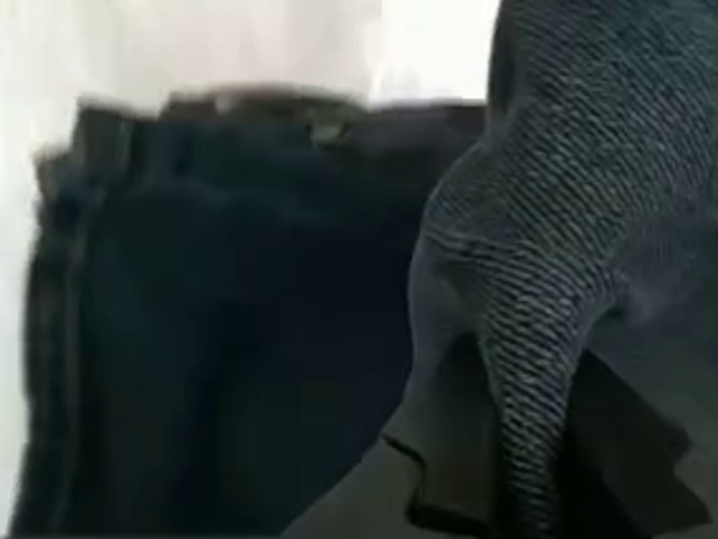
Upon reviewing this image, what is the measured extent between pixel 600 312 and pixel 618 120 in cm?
2.5

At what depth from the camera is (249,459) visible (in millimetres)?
301

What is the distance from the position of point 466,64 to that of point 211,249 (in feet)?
0.462

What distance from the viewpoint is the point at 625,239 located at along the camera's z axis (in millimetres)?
97

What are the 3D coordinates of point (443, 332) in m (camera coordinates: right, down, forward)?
(0.011, 0.008, 0.100)

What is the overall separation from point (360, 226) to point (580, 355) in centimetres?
20.5

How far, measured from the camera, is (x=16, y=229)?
0.342 meters

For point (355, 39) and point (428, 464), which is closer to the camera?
point (428, 464)

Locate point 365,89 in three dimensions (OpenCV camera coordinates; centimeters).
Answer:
(0.3, -7.8, 35.3)

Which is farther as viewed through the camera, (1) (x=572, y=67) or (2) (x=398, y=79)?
(2) (x=398, y=79)

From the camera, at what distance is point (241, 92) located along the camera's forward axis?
13.73 inches

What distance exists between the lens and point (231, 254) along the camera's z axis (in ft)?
0.995

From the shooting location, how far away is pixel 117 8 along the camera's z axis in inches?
13.93

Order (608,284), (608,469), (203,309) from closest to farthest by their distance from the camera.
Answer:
1. (608,469)
2. (608,284)
3. (203,309)

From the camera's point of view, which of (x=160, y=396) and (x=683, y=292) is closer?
(x=683, y=292)

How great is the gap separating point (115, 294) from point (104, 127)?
0.065 metres

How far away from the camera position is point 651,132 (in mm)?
101

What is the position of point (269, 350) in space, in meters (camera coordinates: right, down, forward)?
(-0.032, 0.029, 0.305)

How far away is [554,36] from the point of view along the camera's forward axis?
0.105m

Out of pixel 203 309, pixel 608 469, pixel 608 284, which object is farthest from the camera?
pixel 203 309

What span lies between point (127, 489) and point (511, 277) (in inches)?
9.83

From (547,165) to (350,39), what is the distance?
0.273m

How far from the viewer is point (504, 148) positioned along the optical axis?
10.2 centimetres
